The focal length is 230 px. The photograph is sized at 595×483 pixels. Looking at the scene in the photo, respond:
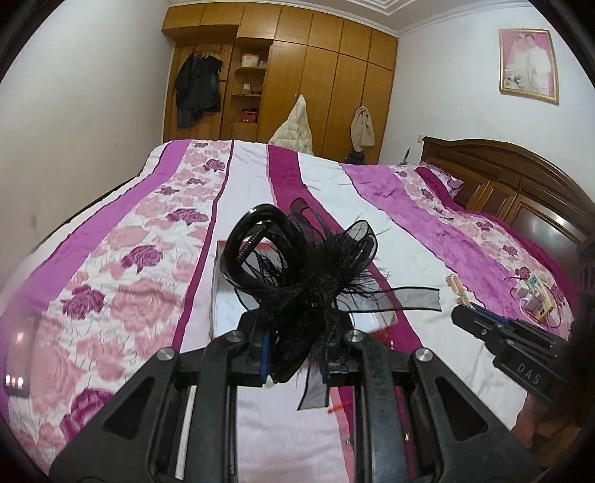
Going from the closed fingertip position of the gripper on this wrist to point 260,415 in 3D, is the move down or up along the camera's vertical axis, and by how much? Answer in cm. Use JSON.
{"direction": "down", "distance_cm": 16.8}

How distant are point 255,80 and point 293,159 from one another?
2094 millimetres

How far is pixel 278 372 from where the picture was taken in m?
0.080

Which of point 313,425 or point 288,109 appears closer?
point 313,425

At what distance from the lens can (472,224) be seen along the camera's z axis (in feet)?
2.955

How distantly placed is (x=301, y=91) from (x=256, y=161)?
5.504ft

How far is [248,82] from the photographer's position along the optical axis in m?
2.479

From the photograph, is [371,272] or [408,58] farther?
[408,58]

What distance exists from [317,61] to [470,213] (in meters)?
2.298

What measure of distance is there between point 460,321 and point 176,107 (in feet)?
11.170

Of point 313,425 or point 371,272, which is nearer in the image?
point 313,425

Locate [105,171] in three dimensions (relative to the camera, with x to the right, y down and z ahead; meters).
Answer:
(-1.725, -0.600, 1.510)

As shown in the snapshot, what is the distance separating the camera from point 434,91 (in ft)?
5.369

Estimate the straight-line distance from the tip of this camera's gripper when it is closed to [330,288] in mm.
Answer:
45

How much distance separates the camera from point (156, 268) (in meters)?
0.363

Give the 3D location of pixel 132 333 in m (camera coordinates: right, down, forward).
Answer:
(-0.230, 0.139, 0.246)

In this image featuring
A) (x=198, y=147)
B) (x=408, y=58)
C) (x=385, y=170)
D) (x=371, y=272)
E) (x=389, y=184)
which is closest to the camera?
(x=371, y=272)

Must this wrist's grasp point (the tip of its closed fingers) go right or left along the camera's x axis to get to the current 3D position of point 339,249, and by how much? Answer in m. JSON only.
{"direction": "right", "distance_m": 0.020}

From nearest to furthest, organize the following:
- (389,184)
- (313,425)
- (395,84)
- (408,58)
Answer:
(313,425), (389,184), (408,58), (395,84)

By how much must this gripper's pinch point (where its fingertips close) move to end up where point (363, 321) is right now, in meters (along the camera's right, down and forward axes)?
(0.110, 0.098, 0.196)

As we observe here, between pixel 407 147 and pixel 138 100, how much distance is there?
9.992 ft

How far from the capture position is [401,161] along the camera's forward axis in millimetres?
2290

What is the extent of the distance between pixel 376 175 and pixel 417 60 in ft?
6.414

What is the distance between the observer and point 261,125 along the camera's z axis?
2.376 m

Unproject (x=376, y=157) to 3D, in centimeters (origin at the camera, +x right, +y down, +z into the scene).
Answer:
(110.1, -104.1, 274.8)

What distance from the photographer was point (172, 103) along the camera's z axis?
96.49 inches

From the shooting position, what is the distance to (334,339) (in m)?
0.077
